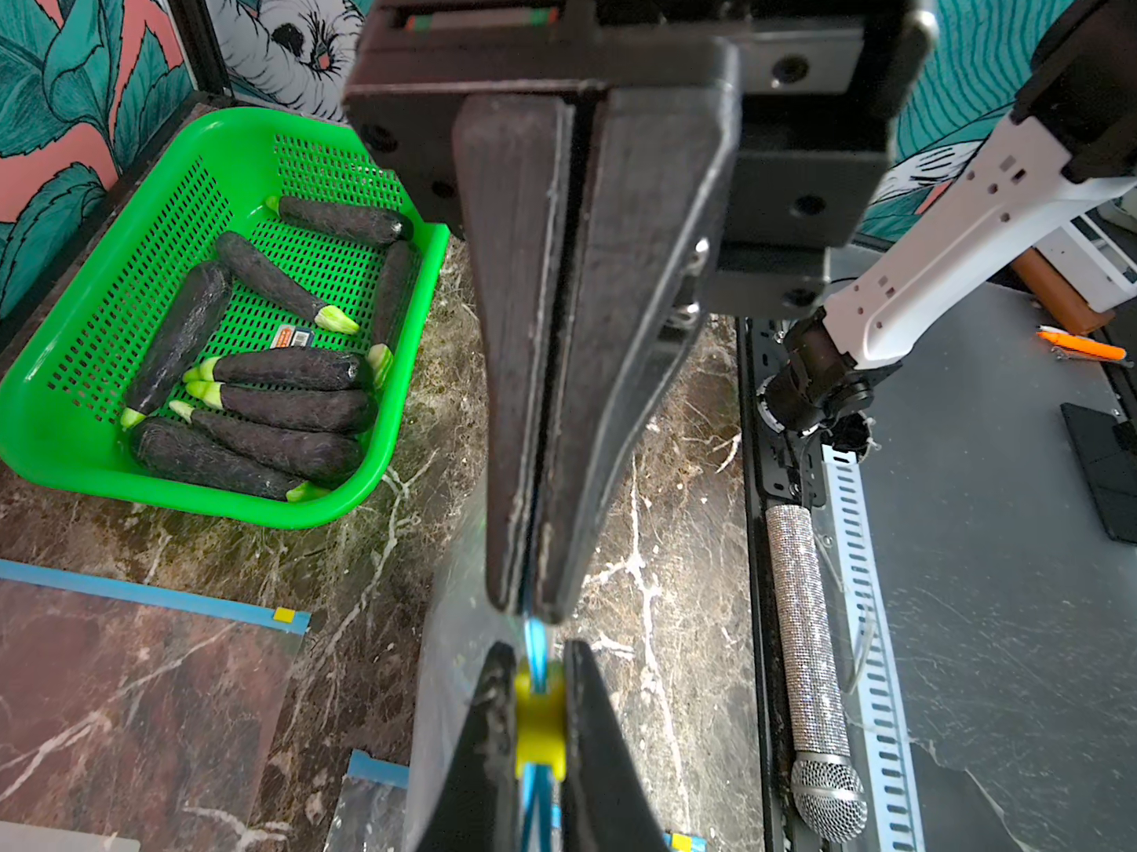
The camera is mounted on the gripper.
Quick check: width of the green basket?
[A] 27.2cm
[B] 14.1cm
A

How far is it from the green basket at (246, 154) over to the dark eggplant at (199, 304)?
[A] 17.0cm
[B] 27.8cm
[C] 10.4cm
[D] 45.4cm
A

